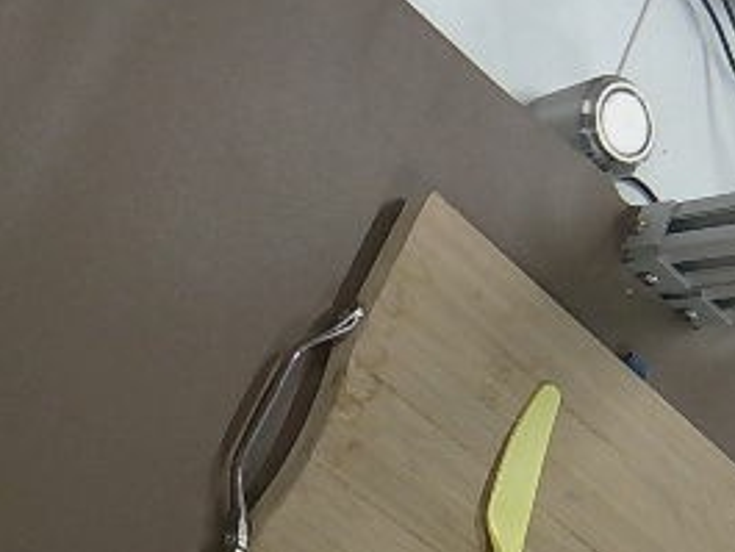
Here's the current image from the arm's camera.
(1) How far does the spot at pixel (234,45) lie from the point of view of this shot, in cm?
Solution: 51.5
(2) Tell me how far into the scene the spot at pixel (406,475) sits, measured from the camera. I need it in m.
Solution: 0.526
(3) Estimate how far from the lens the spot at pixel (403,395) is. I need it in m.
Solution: 0.530
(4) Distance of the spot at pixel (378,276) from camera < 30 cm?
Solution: No.
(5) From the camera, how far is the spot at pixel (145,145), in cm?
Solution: 48.7
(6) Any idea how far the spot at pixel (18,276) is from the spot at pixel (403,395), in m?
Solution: 0.167
